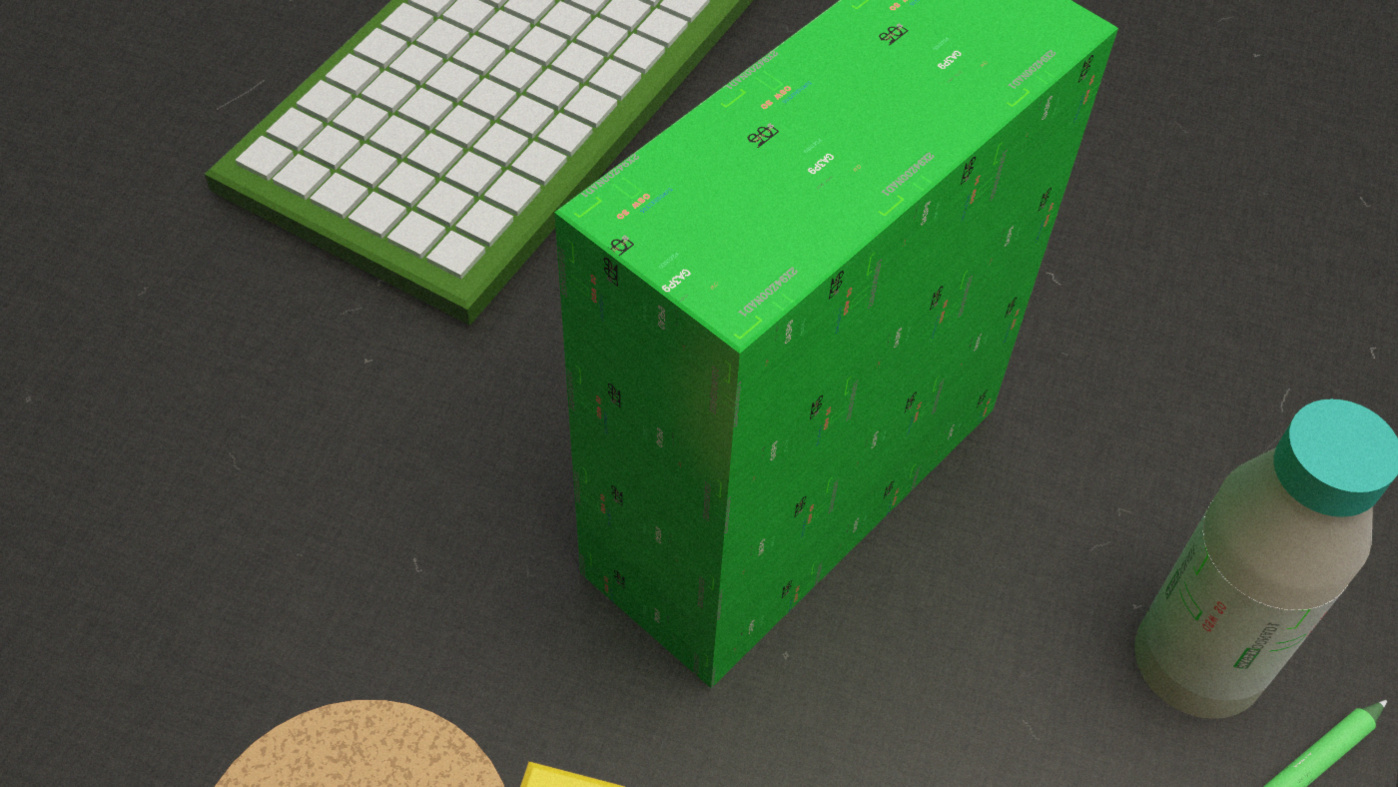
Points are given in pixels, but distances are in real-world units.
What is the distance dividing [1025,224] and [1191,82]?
26.2 centimetres

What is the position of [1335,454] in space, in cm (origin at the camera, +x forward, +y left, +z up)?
(41.7, -17.1, -1.7)

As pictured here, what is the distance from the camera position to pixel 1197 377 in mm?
596

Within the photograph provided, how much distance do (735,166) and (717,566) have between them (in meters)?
0.121

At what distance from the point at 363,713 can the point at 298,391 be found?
0.447 ft

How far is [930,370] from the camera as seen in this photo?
0.488m

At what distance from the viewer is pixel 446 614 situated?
1.738 feet

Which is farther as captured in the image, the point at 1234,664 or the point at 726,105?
the point at 1234,664

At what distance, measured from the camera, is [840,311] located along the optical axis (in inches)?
15.57

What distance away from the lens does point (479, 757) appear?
19.56 inches

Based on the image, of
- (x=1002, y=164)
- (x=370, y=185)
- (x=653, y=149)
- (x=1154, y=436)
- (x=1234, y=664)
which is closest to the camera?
(x=653, y=149)

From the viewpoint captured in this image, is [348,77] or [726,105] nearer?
[726,105]

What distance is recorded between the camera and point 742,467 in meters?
0.410

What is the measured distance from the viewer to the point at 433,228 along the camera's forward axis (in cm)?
60.6

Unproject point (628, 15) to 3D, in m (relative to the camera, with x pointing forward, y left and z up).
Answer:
(0.679, 0.031, 0.165)

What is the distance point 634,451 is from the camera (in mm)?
440

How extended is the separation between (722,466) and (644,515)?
2.58 inches
